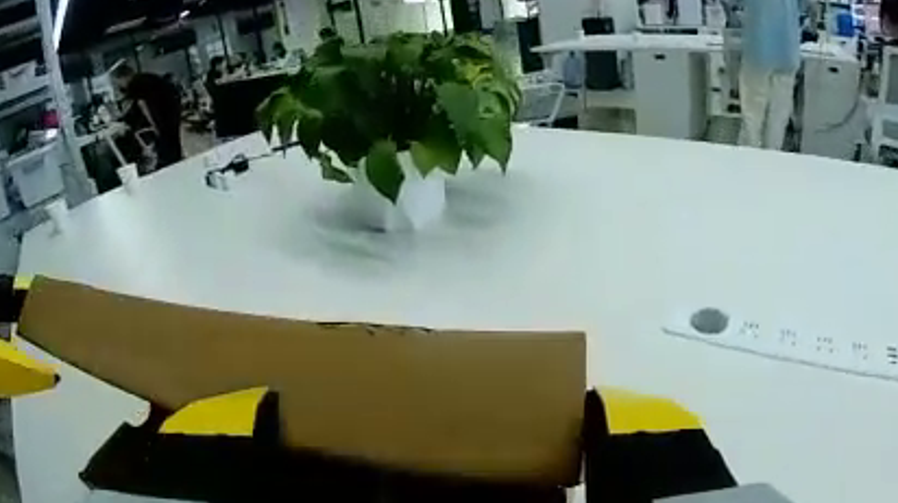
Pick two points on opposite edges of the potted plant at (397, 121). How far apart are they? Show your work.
Physical size ≈ 28.7 cm
Edges: (340, 181), (479, 37)
Size in the image = √((479 − 340)² + (181 − 37)²) = 200 px
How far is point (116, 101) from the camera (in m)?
4.450
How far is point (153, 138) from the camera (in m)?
4.358
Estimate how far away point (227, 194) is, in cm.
102.5
